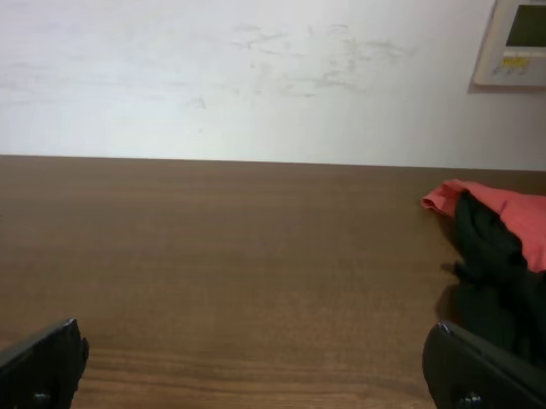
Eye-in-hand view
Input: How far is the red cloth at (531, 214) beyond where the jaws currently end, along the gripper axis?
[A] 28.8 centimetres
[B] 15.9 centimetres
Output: [A] 28.8 centimetres
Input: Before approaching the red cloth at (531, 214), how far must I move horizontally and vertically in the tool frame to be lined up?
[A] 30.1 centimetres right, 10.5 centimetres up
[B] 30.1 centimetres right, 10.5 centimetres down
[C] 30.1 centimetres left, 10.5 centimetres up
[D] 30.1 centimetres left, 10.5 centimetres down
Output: [B] 30.1 centimetres right, 10.5 centimetres down
